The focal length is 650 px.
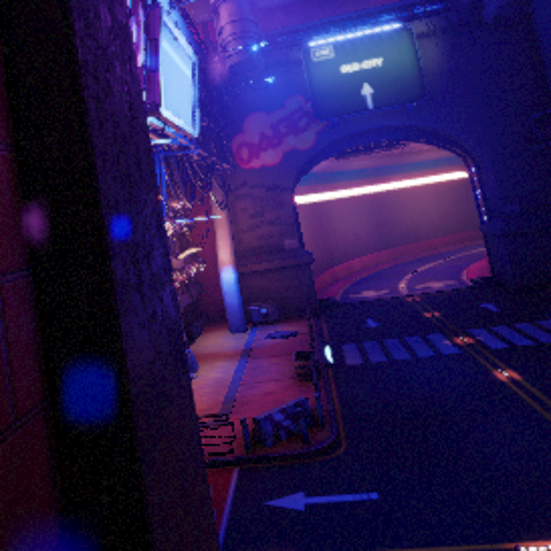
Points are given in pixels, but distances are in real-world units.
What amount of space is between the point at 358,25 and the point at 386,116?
306 inches

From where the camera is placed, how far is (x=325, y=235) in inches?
2608

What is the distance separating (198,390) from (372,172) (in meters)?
48.3

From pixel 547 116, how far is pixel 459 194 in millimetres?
38427

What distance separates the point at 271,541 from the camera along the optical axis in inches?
681

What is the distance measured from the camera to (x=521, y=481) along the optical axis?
19.3 metres

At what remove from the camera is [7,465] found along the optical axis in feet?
7.11

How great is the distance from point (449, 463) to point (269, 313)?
25.5 meters

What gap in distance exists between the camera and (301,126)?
46.4m

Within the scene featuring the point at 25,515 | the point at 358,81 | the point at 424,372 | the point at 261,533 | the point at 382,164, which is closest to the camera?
the point at 25,515

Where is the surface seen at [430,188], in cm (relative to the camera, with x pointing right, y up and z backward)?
(1793, 1104, -8202)

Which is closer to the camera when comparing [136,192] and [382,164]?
[136,192]

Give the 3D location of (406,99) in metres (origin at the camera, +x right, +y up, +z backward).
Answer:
(8.80, 12.21, -45.38)

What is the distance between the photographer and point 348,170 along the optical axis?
226 ft

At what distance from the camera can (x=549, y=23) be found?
43941mm

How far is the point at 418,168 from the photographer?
79945 millimetres

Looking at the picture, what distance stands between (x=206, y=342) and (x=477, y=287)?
793 inches

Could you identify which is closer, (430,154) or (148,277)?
(148,277)

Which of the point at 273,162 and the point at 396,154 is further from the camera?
the point at 396,154

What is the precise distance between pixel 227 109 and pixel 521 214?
67.1 ft

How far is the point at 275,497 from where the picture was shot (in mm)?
19688

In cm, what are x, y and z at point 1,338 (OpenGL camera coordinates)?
(-95, -22, -220)

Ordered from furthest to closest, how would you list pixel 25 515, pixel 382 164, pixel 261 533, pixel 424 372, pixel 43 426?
pixel 382 164 → pixel 424 372 → pixel 261 533 → pixel 43 426 → pixel 25 515
